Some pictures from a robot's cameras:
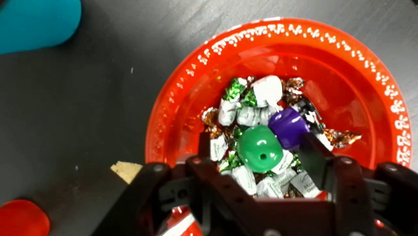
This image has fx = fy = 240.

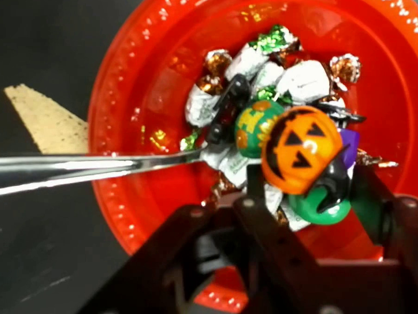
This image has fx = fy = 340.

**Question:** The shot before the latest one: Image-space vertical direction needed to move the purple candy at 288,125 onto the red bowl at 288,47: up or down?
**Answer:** up

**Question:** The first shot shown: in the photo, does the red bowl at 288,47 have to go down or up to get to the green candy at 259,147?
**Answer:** down

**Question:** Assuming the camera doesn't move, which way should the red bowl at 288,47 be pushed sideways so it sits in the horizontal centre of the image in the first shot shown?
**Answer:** left

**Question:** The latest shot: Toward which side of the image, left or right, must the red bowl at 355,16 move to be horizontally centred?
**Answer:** left

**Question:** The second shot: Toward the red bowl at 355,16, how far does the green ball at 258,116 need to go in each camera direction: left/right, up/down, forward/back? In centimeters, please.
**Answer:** right by 4.5 centimetres, up by 4.7 centimetres, forward by 0.1 centimetres

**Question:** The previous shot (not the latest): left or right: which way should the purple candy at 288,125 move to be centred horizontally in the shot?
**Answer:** left

